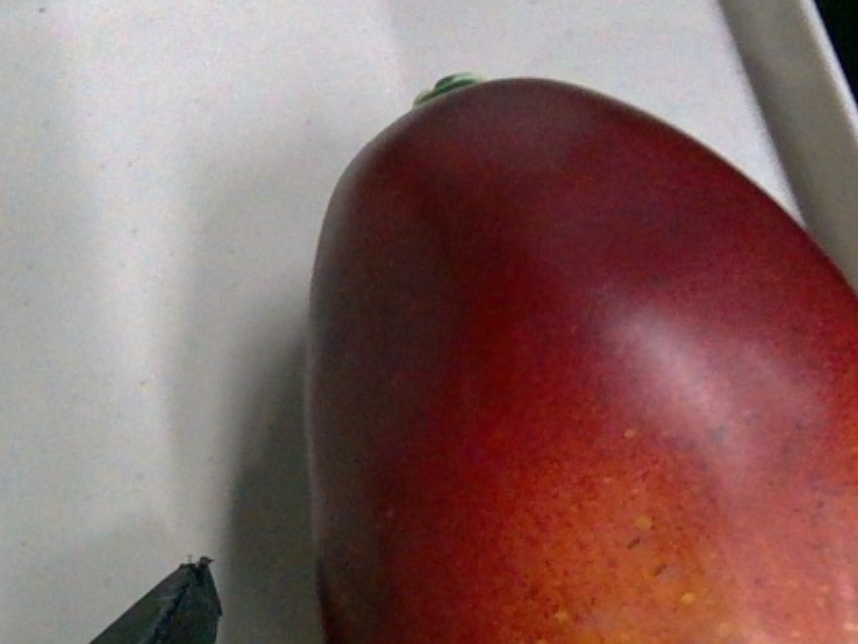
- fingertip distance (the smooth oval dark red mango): 4 cm
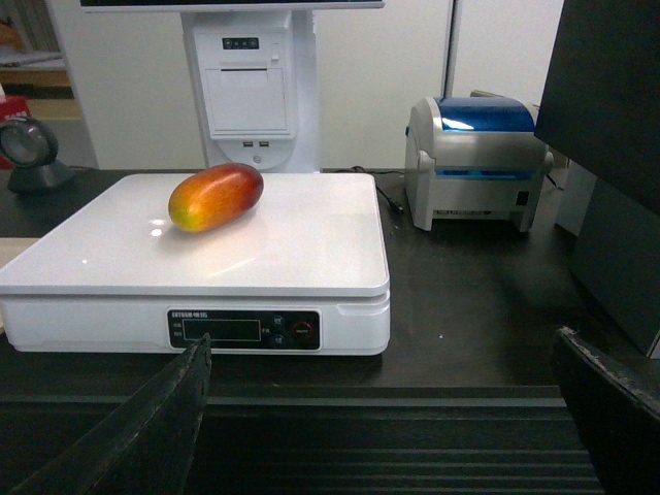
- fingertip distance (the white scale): 34 cm
